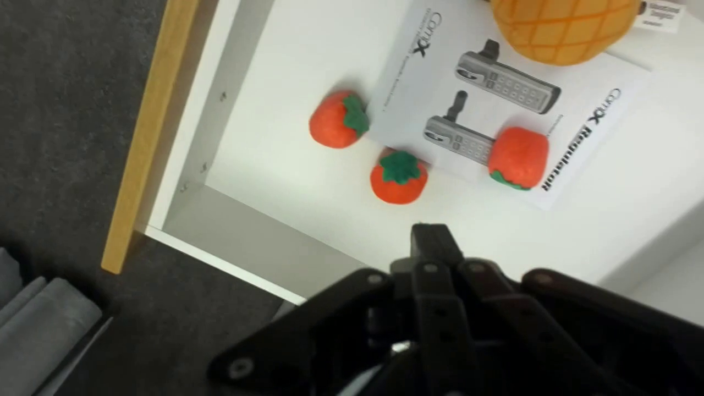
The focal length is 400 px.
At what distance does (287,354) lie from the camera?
9.1 centimetres

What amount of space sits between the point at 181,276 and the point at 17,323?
0.58 m

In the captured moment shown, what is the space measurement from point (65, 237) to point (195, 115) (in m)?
1.60

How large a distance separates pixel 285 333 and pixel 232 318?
1.78 metres

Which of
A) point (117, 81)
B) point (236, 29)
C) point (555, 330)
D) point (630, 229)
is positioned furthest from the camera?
point (117, 81)

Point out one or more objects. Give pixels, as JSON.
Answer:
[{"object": "pineapple", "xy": [563, 29]}]

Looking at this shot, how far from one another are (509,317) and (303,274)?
0.38 metres

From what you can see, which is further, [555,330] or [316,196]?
[316,196]

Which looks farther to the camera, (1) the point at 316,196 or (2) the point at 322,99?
(1) the point at 316,196

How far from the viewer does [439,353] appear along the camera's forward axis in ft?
0.27

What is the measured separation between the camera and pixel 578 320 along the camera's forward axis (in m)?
0.11

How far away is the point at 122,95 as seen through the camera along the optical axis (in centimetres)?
123.0

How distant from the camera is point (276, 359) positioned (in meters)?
0.09

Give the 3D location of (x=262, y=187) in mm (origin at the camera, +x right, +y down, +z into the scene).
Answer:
(-107, -13, 475)

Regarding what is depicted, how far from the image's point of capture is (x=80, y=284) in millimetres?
1706

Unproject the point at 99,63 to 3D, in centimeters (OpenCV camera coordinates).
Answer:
(-74.7, -39.8, 118.7)

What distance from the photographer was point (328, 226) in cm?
49.7

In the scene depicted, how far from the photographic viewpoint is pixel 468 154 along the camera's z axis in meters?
0.40
